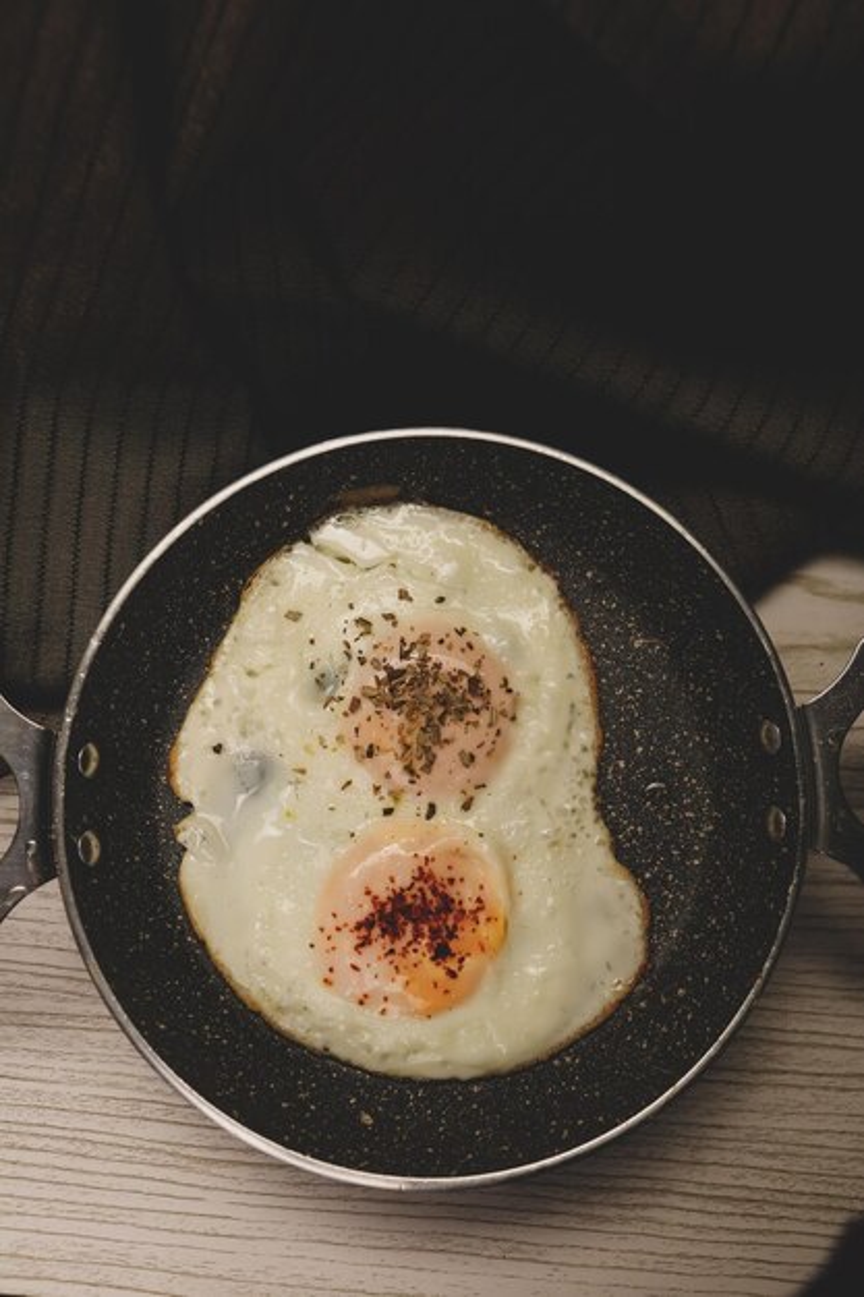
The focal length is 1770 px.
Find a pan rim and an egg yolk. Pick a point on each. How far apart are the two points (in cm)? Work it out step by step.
Pan rim: pixel (139, 1036), depth ≈ 37.2 cm
Egg yolk: pixel (411, 920), depth ≈ 39.5 cm
Difference across the image ≈ 6.1 cm
Depth difference = 39.5 − 37.2 = 2.3 cm
Straight-line distance = √(difference across the image² + depth difference²) = √(6.1² + 2.3²) = 6.5 cm
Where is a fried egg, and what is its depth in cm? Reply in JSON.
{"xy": [407, 802], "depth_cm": 40.0}
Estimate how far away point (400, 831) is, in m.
0.40
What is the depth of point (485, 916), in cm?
39.5
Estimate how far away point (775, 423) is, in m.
0.40
